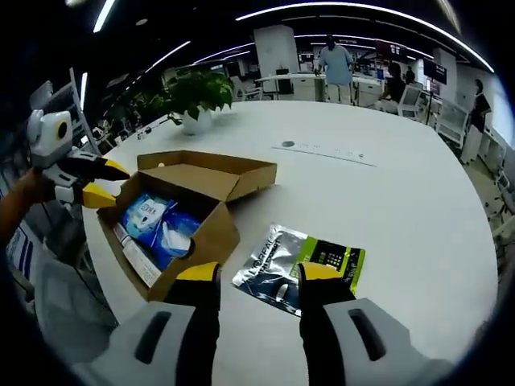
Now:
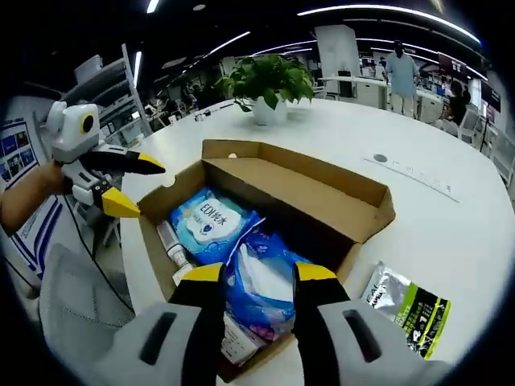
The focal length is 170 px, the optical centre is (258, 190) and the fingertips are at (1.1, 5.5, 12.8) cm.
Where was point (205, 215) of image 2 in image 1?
[143, 211]
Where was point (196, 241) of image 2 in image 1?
[139, 230]
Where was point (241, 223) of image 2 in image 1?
[164, 209]
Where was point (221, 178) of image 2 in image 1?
[152, 183]
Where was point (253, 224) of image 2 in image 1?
[169, 207]
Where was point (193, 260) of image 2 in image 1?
[138, 243]
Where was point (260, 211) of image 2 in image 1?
[175, 198]
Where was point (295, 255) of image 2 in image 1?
[195, 222]
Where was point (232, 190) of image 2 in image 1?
[159, 190]
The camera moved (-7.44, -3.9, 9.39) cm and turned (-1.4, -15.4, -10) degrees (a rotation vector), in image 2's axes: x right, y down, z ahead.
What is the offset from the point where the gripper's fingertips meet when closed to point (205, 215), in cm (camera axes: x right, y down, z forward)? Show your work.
Match in image 1: (143, 211)
Lens distortion: noticeable, but triangulation still works here
Without the rotation = (143, 211) rotated by (1.4, 15.4, 10) degrees = (199, 190)
Shift in y = 190 - 215 = -25 px
Pixels from centre = 190 - 190 = 0 px
Depth = (focal length * move down - pixels from centre * move ahead) / shift = (170 * (-3.9) - 0 * 9.39) / (-25) = (-663 - 0) / (-25) = -663 / (-25) = 26.5 cm
Right of the camera ~ -8.6 cm
Down from the camera ~ 4.1 cm
From the fingertips = (right, down, depth) - fingertips = (-8.6, 4.1, 26.5) - (1.1, 5.5, 12.8) = (-9.7, -1.4, 13.7) cm
Between the fingers? no
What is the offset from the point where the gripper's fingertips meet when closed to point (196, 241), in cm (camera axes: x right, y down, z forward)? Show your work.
Match in image 1: (139, 230)
Lens distortion: noticeable, but triangulation still works here
Without the rotation = (139, 230) rotated by (1.4, 15.4, 10) degrees = (194, 206)
Shift in y = 206 - 241 = -35 px
Pixels from centre = 206 - 190 = 16 px
Depth = (focal length * move down - pixels from centre * move ahead) / shift = (170 * (-3.9) - 16 * 9.39) / (-35) = (-663 - 150.24) / (-35) = -813.24 / (-35) = 23.2 cm
Right of the camera ~ -9.1 cm
Down from the camera ~ 7.6 cm
From the fingertips = (right, down, depth) - fingertips = (-9.1, 7.6, 23.2) - (1.1, 5.5, 12.8) = (-10.2, 2.1, 10.4) cm
Between the fingers? no
